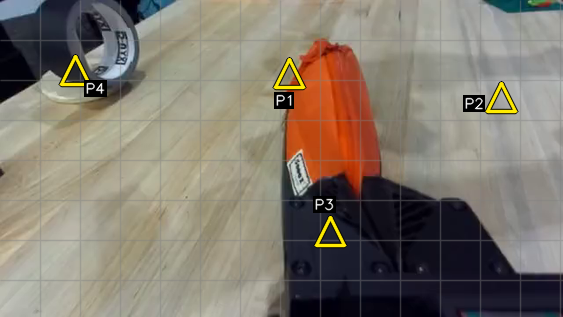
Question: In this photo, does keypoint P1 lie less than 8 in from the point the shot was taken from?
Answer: No

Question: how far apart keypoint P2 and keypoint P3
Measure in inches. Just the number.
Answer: 16.7

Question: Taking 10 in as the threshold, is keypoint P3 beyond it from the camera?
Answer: No

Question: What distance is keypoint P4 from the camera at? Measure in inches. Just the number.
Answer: 12.9

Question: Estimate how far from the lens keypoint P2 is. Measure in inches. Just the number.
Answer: 16.8

